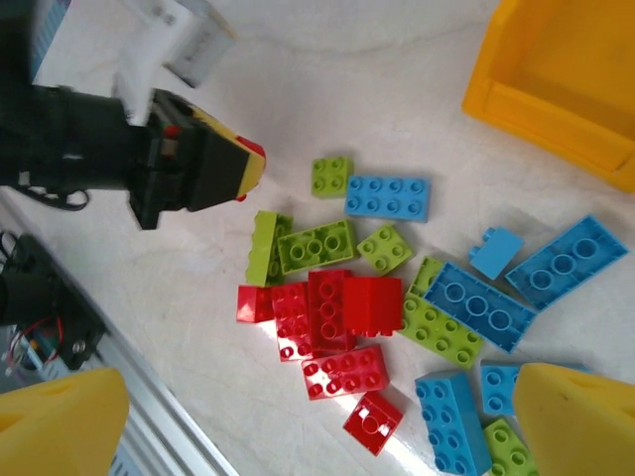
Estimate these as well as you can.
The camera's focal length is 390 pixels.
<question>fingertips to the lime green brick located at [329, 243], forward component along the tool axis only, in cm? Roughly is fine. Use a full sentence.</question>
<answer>The approach depth from the fingertips to the lime green brick located at [329, 243] is about 22 centimeters.</answer>
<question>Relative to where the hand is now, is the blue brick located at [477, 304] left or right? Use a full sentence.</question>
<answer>With the gripper as reference, the blue brick located at [477, 304] sits to the right.</answer>
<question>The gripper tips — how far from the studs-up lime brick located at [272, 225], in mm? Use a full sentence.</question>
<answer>The straight-line distance between the gripper tips and the studs-up lime brick located at [272, 225] is 243 millimeters.</answer>
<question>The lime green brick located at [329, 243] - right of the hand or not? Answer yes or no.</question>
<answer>Yes.</answer>
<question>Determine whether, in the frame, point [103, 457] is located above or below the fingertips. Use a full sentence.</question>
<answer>In the frame, point [103, 457] is below the fingertips.</answer>
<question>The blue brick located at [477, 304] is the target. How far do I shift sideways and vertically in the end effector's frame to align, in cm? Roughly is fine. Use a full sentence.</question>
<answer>Aligning the claw with the blue brick located at [477, 304] in the gripper's own frame takes 11 centimeters right and 8 centimeters down.</answer>
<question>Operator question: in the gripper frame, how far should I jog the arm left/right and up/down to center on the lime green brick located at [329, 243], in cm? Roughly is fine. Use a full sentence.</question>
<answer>In the gripper's own frame, pointing the fingers straight at the lime green brick located at [329, 243] calls for a shift of 1 centimeter to the right and 7 centimeters down.</answer>
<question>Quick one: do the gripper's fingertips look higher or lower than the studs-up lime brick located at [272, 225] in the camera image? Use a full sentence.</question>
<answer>The gripper's fingertips are lower in the camera image.</answer>
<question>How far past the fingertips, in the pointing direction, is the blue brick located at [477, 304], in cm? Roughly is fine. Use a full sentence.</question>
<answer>For the fingertips to be even with the blue brick located at [477, 304], the arm must advance 15 centimeters.</answer>
